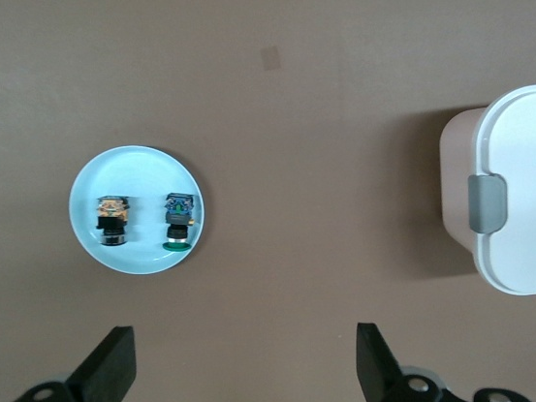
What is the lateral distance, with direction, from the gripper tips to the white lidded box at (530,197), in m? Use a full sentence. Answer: I need to move sideways to line up with the white lidded box at (530,197), and the move is 0.287 m right.
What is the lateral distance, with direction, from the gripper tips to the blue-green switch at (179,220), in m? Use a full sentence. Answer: I need to move sideways to line up with the blue-green switch at (179,220), and the move is 0.117 m left.
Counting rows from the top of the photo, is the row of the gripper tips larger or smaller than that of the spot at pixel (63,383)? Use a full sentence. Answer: The row number is smaller for the gripper tips.
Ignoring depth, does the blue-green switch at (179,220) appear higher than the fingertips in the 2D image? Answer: Yes.
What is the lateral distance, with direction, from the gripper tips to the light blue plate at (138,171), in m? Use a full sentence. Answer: I need to move sideways to line up with the light blue plate at (138,171), and the move is 0.180 m left.
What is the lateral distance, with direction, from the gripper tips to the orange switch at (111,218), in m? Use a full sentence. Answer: I need to move sideways to line up with the orange switch at (111,218), and the move is 0.208 m left.
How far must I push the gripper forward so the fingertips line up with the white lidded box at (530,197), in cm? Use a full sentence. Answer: Moving straight along its axis, the tool tip reaches the level of the white lidded box at (530,197) after 23.9 cm.
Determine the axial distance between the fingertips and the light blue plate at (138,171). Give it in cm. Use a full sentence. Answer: Depth-wise, along the approach, the light blue plate at (138,171) lies in front of the fingers by 37.3 cm.
